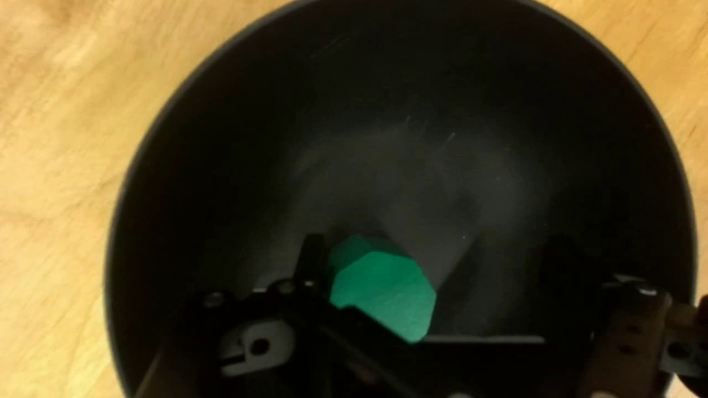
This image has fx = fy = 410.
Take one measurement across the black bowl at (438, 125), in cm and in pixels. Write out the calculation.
Real size ≈ 15.4 cm
Edges: (116, 212), (666, 130)
Size in the image = sqrt((666 - 116)^2 + (212 - 130)^2) = 556 px
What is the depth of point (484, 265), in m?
0.18
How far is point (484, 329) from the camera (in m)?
0.18
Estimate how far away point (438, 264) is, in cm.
18.2
